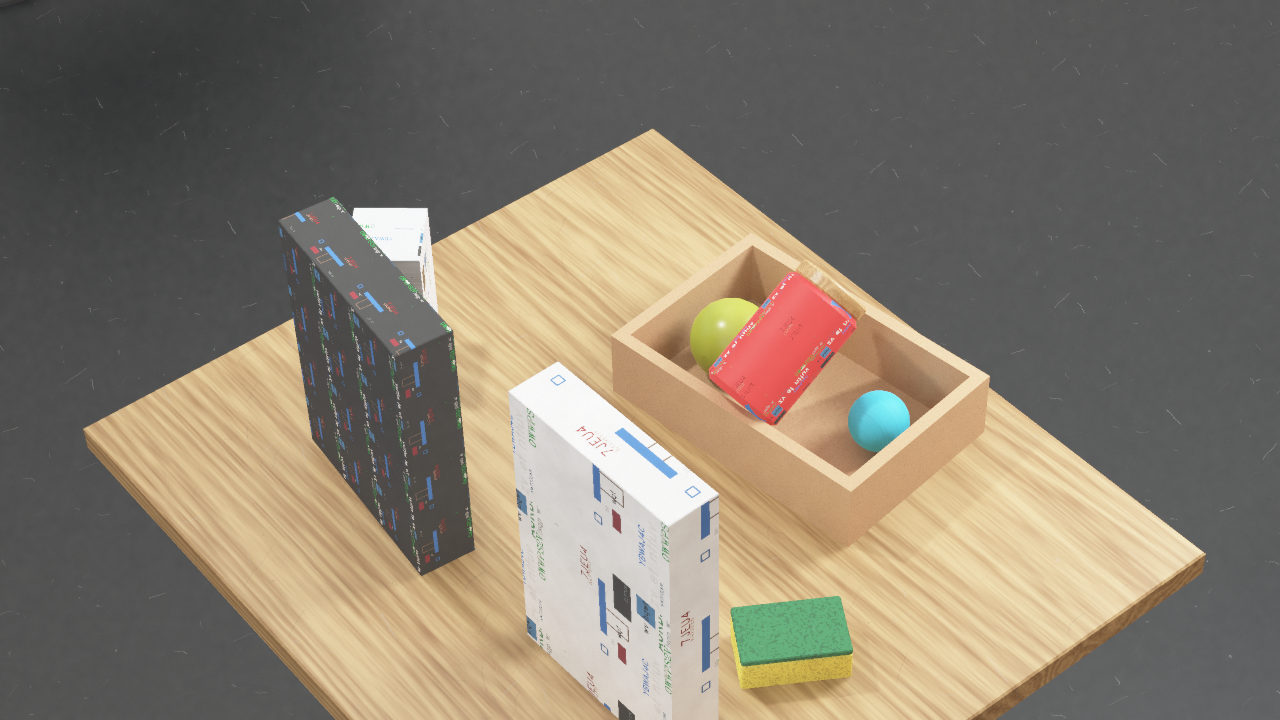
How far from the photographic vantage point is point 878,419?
240.0 centimetres

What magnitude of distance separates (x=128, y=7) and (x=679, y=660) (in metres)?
2.319

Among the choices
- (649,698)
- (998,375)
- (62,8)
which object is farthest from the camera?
(62,8)

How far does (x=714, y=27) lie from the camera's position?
4026mm

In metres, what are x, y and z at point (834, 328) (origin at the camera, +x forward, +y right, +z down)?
(2.362, 0.178, -0.029)

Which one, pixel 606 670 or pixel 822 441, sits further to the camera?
pixel 822 441

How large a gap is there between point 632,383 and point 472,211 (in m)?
1.291

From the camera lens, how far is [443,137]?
12.618 ft

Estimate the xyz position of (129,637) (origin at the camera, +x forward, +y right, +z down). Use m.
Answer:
(3.166, -0.628, 0.341)

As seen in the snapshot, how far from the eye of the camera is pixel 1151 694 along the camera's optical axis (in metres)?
3.070

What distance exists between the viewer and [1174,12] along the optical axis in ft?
13.218

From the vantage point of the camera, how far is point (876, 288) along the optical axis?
358.9cm

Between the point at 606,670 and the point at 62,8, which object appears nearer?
the point at 606,670

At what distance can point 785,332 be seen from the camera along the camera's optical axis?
235.7 cm

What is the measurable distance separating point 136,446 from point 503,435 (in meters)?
0.352

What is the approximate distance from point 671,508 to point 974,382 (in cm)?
51.8

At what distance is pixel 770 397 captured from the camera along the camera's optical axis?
2362 millimetres
